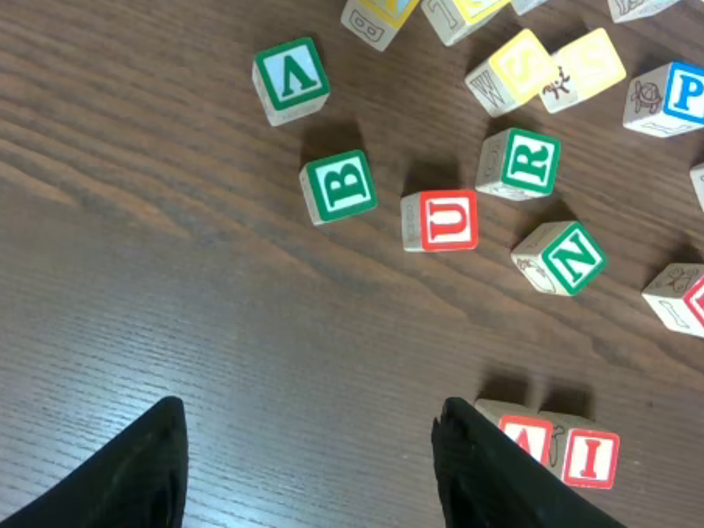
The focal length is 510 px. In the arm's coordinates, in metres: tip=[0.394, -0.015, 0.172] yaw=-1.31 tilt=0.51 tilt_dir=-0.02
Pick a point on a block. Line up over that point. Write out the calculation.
Block: at (672, 94)
Where the gripper would land: (254, 321)
Gap right in the picture ≈ 0.222 m
Gap up in the picture ≈ 0.125 m
Picture right, in the arm's axes = (cos(yaw), sin(yaw)) = (cos(-1.31), sin(-1.31)) = (0.258, -0.966)
Picture up, in the arm's axes = (-sin(yaw), cos(yaw)) = (0.966, 0.258)
Move = gap right × picture right + gap up × picture up = 0.222 × (0.258, -0.966) + 0.125 × (0.966, 0.258) = (0.178, -0.182) m
Goal = tip + move = (0.394, -0.015) + (0.178, -0.182) = (0.572, -0.197) m
Distance to move = √(0.178² + (-0.182)²) = 0.255 m
Already lined up (within 0.02 m)? 0.255 ≥ 0.02, so no
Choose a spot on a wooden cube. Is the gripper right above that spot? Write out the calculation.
Wooden cube: at (513, 75)
Where the gripper would land: (254, 321)
Gap right in the picture ≈ 0.129 m
Gap up in the picture ≈ 0.129 m
Picture right, in the arm's axes = (cos(yaw), sin(yaw)) = (cos(-1.31), sin(-1.31)) = (0.258, -0.966)
Picture up, in the arm's axes = (-sin(yaw), cos(yaw)) = (0.966, 0.258)
Move = gap right × picture right + gap up × picture up = 0.129 × (0.258, -0.966) + 0.129 × (0.966, 0.258) = (0.158, -0.091) m
Goal = tip + move = (0.394, -0.015) + (0.158, -0.091) = (0.552, -0.106) m
Distance to move = √(0.158² + (-0.091)²) = 0.182 m
Lined up (within 0.02 m)? 0.182 ≥ 0.02, so no
